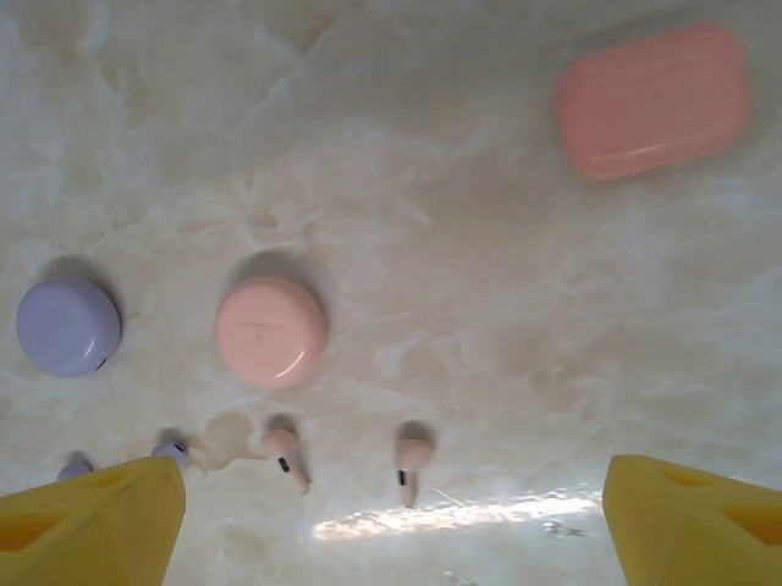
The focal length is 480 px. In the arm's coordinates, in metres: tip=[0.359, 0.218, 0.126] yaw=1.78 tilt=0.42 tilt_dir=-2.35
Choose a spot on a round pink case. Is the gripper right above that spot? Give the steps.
Round pink case: pixel (270, 330)
Where the gripper would land: (456, 354)
Error right in the image ≈ -0.074 m
Error up in the image ≈ 0.011 m
Image right, in the arm's axes = (cos(yaw), sin(yaw)) = (cos(1.78), sin(1.78)) = (-0.208, 0.978)
Image up, in the arm's axes = (-sin(yaw), cos(yaw)) = (-0.978, -0.208)
Move = error right × image right + error up × image up = -0.074 × (-0.208, 0.978) + 0.011 × (-0.978, -0.208) = (0.005, -0.075) m
Goal = tip + move = (0.359, 0.218) + (0.005, -0.075) = (0.364, 0.143) m
Length of the move = √(0.005² + (-0.075)²) = 0.075 m
Lined up (within 0.02 m)? 0.075 ≥ 0.02, so no
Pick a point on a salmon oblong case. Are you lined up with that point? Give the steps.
Salmon oblong case: pixel (655, 98)
Where the gripper would land: (456, 354)
Error right in the image ≈ 0.068 m
Error up in the image ≈ 0.095 m
Image right, in the arm's axes = (cos(yaw), sin(yaw)) = (cos(1.78), sin(1.78)) = (-0.208, 0.978)
Image up, in the arm's axes = (-sin(yaw), cos(yaw)) = (-0.978, -0.208)
Move = error right × image right + error up × image up = 0.068 × (-0.208, 0.978) + 0.095 × (-0.978, -0.208) = (-0.107, 0.047) m
Goal = tip + move = (0.359, 0.218) + (-0.107, 0.047) = (0.252, 0.265) m
Length of the move = √((-0.107)² + 0.047²) = 0.117 m
Lined up (within 0.02 m)? 0.117 ≥ 0.02, so no
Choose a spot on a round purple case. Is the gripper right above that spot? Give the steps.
Round purple case: pixel (67, 327)
Where the gripper would land: (456, 354)
Error right in the image ≈ -0.178 m
Error up in the image ≈ 0.008 m
Image right, in the arm's axes = (cos(yaw), sin(yaw)) = (cos(1.78), sin(1.78)) = (-0.208, 0.978)
Image up, in the arm's axes = (-sin(yaw), cos(yaw)) = (-0.978, -0.208)
Move = error right × image right + error up × image up = -0.178 × (-0.208, 0.978) + 0.008 × (-0.978, -0.208) = (0.029, -0.176) m
Goal = tip + move = (0.359, 0.218) + (0.029, -0.176) = (0.388, 0.042) m
Length of the move = √(0.029² + (-0.176)²) = 0.178 m
Lined up (within 0.02 m)? 0.178 ≥ 0.02, so no
